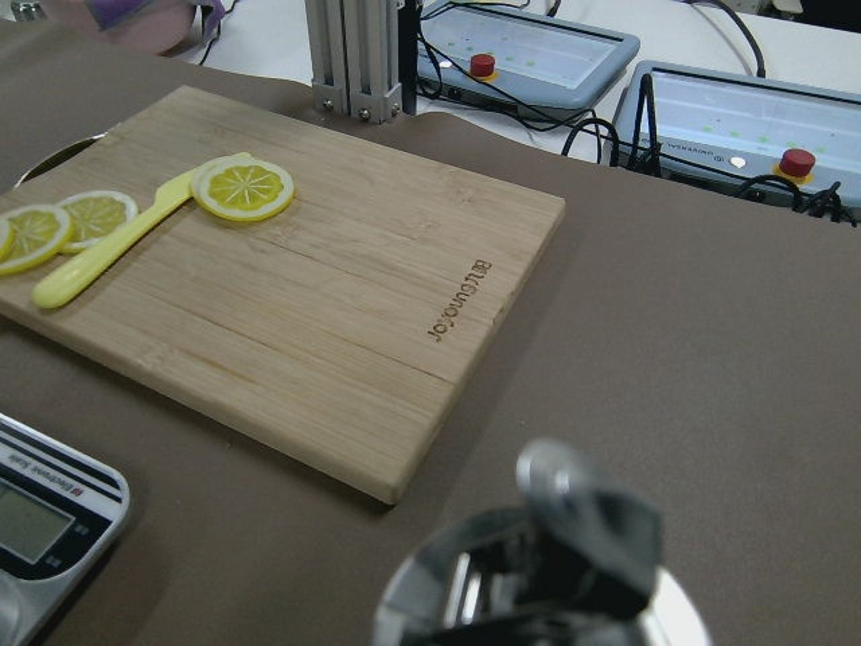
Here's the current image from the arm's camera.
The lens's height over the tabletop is 0.259 metres.
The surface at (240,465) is 0.000 metres above the tabletop.
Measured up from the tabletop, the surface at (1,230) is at 0.025 metres.
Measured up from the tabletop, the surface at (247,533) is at 0.000 metres.
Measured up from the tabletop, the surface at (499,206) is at 0.016 metres.
